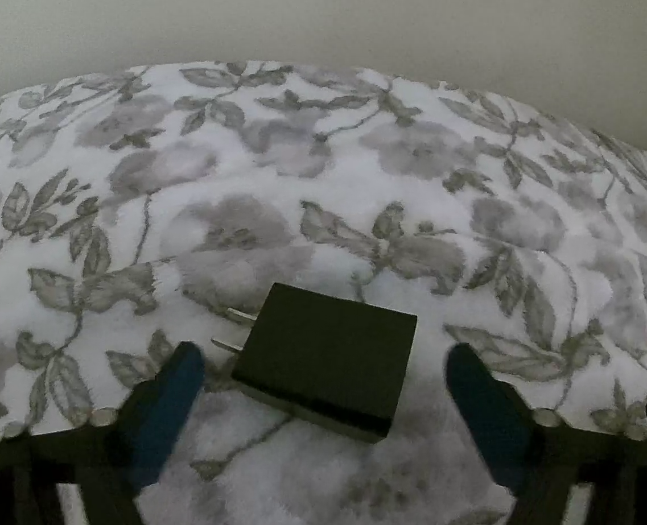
Under 5.2 cm from the camera, the spot at (494, 396)? (yes/no)
Answer:
No.
Is it the black plug-in charger block near (326, 360) or the floral bedspread near (267, 181) that's farther from the camera?
Answer:
The floral bedspread is the more distant one.
Distance, the spot at (494, 396) to the spot at (553, 256)?
Answer:
Somewhere around 12.8 cm.
I need to know which is nearer the camera, the spot at (186, 288) or the spot at (485, 231).
Answer:
The spot at (186, 288) is the nearer one.
Quick one: depth of the spot at (50, 120)?
Answer:
Around 21.4 cm.
